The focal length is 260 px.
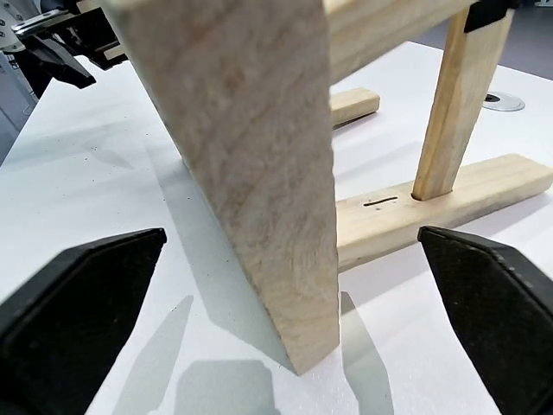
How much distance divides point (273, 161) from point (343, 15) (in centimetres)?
4.6

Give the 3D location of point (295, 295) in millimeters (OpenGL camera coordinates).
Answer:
(3, -25, -87)

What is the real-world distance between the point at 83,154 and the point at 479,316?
385mm

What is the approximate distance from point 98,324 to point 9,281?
7.45 inches

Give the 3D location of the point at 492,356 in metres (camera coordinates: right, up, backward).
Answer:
(0.051, -0.034, -0.065)

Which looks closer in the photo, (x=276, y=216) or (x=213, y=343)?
(x=276, y=216)

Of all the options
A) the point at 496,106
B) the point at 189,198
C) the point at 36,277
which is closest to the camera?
the point at 36,277

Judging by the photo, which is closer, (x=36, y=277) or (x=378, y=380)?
(x=36, y=277)

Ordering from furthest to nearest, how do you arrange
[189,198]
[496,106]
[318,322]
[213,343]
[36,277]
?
[496,106] → [189,198] → [213,343] → [318,322] → [36,277]

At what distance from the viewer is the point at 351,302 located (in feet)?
0.49

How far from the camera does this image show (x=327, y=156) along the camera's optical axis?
0.06 metres

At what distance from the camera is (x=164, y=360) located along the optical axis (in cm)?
13.8

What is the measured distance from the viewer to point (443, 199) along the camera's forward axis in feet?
0.57

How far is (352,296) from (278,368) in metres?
0.06

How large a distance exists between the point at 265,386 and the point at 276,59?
0.436 feet

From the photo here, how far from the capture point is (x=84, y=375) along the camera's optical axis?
0.07 meters

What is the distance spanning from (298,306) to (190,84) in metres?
0.07

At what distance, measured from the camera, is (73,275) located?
0.197ft

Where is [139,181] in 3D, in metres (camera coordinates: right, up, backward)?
(-0.143, 0.038, -0.255)

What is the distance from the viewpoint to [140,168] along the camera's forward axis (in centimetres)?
27.1

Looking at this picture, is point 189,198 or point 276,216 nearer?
point 276,216

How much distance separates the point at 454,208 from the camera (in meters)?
0.17

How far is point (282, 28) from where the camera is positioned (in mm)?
46
